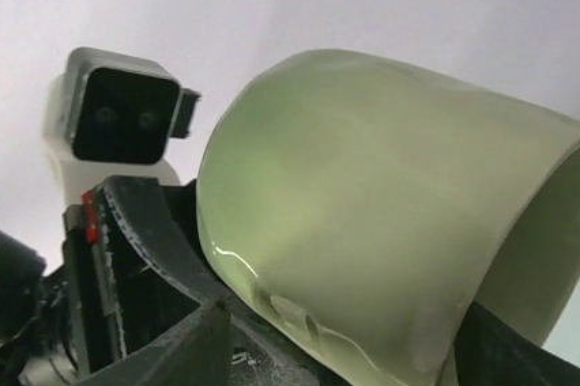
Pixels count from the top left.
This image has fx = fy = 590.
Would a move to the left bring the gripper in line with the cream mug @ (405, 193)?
Nope.
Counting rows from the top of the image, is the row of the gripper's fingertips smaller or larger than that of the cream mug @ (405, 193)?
Larger.
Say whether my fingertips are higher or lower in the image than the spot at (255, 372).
Higher.
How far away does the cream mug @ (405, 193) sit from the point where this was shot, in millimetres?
120 millimetres.
